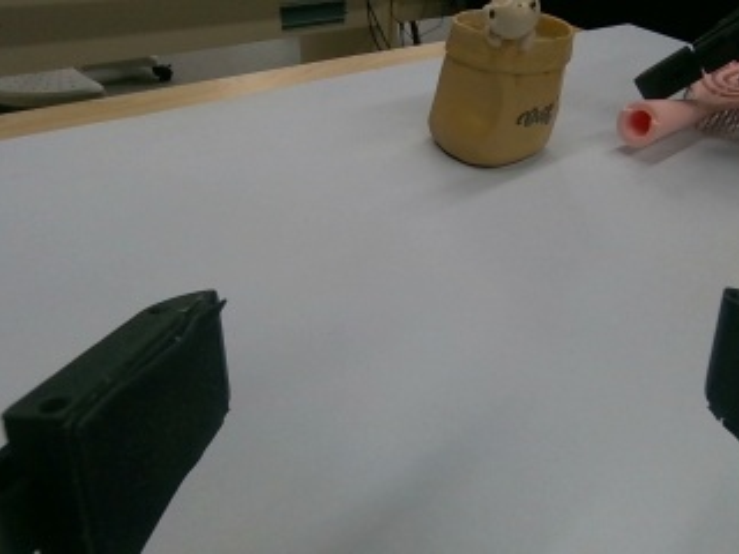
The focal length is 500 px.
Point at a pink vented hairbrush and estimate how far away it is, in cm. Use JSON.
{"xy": [723, 109], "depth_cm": 37.3}
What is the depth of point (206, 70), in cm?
198.6
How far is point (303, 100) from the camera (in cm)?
38.6
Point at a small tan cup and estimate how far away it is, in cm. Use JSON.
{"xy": [499, 81], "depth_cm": 28.6}
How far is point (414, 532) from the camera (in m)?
0.15
